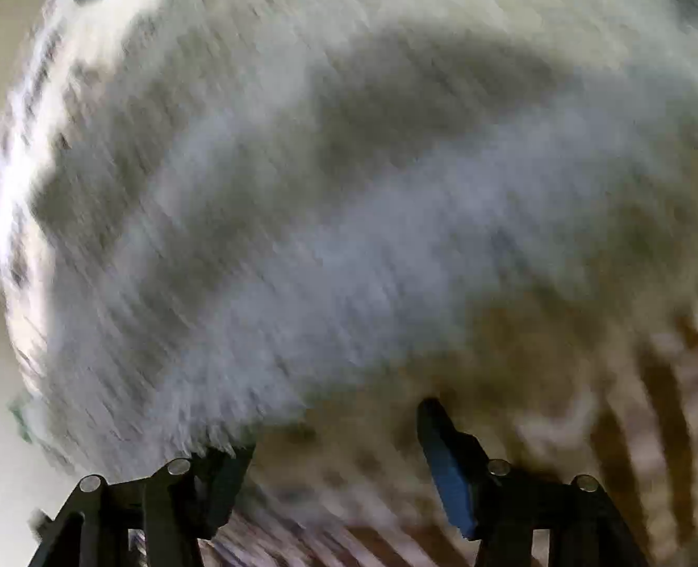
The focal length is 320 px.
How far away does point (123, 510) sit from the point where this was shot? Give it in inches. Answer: 1.9 inches
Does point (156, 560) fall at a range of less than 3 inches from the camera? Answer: Yes
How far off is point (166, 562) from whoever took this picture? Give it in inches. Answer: 1.4 inches
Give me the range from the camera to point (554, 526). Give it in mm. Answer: 48 millimetres
